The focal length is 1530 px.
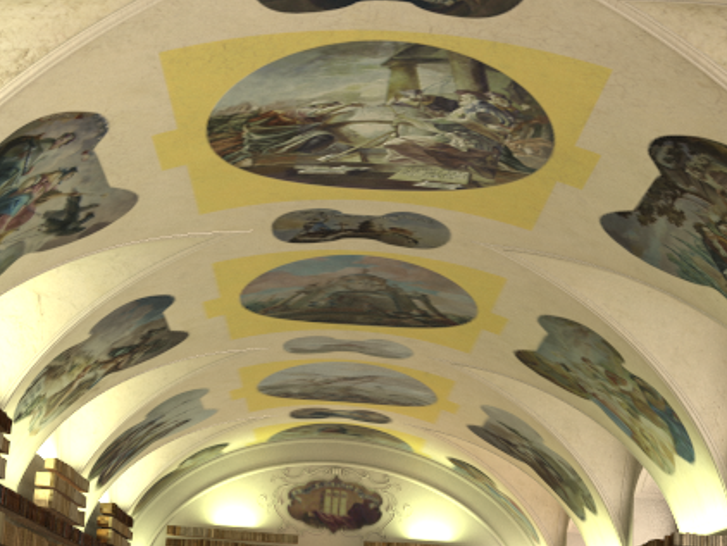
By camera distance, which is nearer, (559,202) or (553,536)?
(559,202)

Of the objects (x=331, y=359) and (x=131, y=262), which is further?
(x=331, y=359)

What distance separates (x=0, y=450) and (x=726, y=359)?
10.3 metres

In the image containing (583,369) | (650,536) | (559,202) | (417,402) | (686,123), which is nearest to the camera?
(686,123)

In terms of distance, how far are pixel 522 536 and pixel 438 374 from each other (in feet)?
36.8

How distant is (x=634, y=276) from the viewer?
64.7 feet

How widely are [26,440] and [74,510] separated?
13.0ft

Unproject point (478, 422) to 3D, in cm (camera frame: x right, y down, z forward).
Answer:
(241, 320, 3291)

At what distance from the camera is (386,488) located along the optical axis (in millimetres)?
39854

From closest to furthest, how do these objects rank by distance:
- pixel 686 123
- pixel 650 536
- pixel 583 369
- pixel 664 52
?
pixel 664 52 → pixel 686 123 → pixel 583 369 → pixel 650 536

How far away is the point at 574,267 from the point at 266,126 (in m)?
5.74

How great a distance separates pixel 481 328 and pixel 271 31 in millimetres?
11543

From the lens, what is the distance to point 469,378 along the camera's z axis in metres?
29.3

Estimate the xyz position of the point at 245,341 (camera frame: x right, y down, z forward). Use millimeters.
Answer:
(-2136, 1247, 27734)

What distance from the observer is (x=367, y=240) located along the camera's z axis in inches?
855

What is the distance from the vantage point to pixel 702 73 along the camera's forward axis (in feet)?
46.3

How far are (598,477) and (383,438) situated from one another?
9.94 m

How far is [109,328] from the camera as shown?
2333cm

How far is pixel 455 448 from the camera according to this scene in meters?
37.0

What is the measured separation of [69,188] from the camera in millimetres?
17186

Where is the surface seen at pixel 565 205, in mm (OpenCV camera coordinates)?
(2351, -773, 18570)

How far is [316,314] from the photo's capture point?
26244mm
